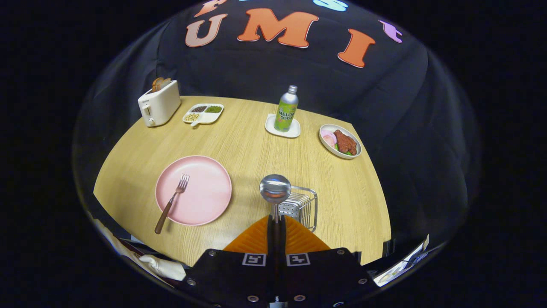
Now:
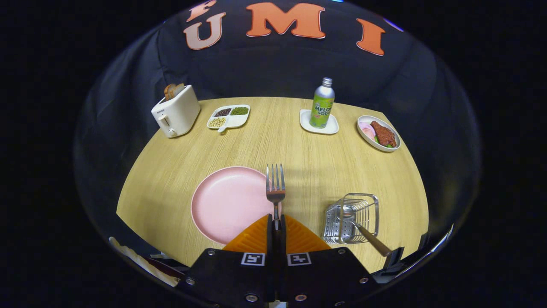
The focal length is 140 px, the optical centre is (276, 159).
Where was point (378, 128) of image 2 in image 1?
[340, 136]
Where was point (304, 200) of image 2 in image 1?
[255, 192]
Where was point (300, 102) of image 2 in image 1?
[271, 107]
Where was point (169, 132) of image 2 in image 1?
[148, 121]
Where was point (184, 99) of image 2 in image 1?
[167, 92]
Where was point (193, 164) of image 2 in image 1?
[164, 152]
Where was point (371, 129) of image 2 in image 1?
[333, 137]
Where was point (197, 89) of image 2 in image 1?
[181, 84]
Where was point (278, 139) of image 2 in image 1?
[241, 137]
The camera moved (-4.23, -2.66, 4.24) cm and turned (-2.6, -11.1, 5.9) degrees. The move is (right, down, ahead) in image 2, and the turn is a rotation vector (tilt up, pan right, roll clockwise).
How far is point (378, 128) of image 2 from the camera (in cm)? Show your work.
Match in image 1: (340, 136)
Lens distortion: too large to triangulate
Estimated depth ~ 42.5 cm
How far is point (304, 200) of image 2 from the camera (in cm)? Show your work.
Match in image 1: (255, 192)
Lens distortion: too large to triangulate
Estimated depth ~ 30.0 cm
